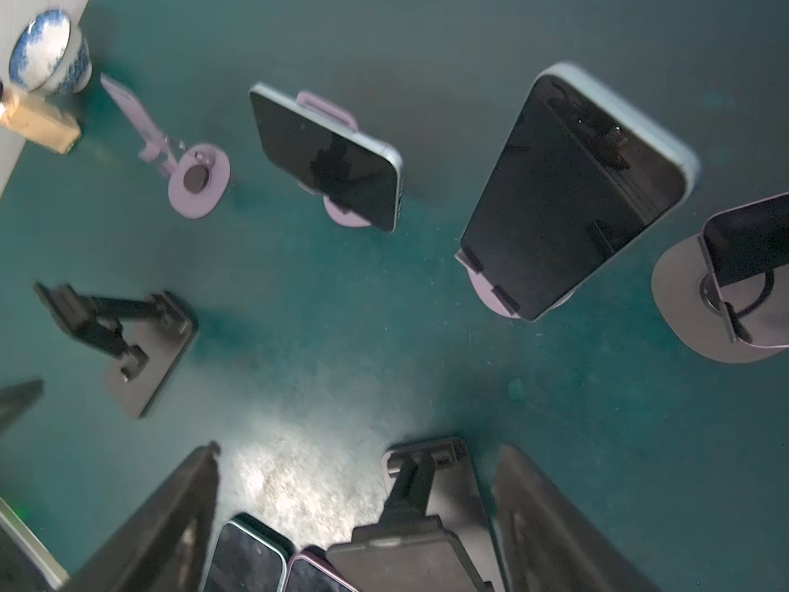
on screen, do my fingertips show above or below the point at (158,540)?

above

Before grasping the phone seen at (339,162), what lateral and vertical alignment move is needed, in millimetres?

left 9mm, up 16mm

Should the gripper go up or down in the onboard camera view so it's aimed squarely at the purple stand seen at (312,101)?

up

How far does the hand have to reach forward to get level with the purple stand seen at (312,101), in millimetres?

about 226mm

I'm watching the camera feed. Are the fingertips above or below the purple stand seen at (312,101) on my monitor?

below

